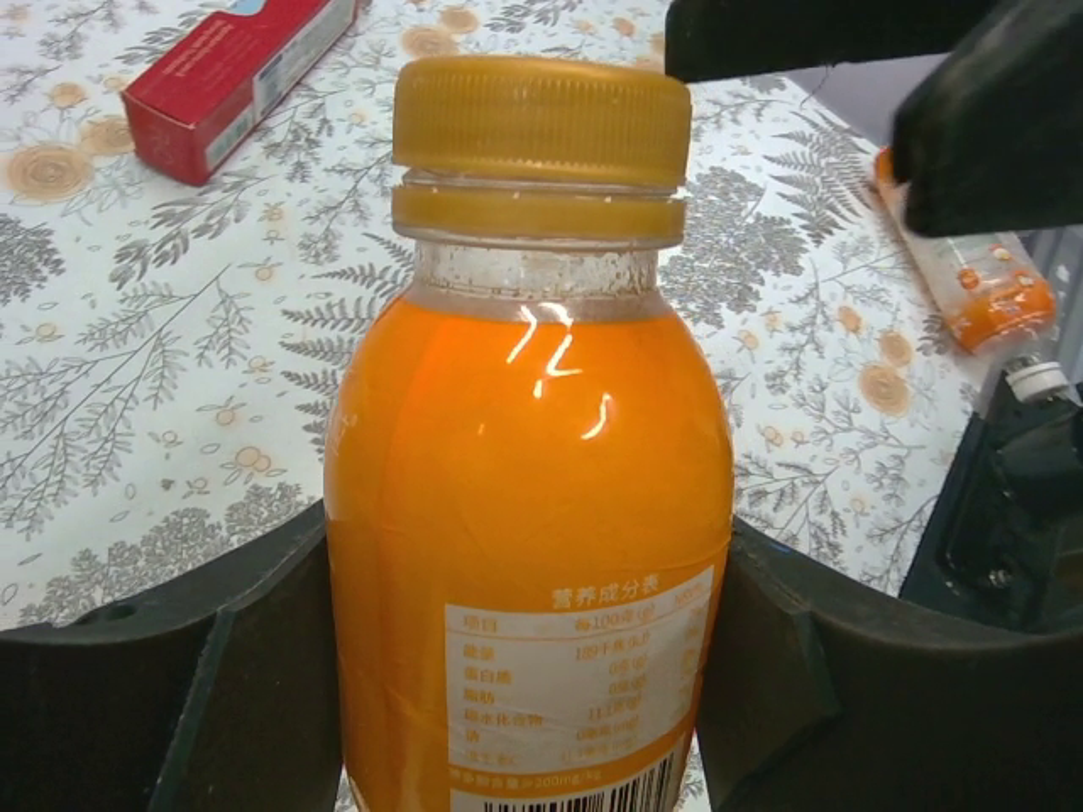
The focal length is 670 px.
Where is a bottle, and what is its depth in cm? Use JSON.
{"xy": [528, 491], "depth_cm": 7.7}
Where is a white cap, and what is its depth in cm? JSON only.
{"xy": [1036, 381], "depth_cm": 47.7}
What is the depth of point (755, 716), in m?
0.09
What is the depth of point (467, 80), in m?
0.07
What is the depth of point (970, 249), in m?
0.47
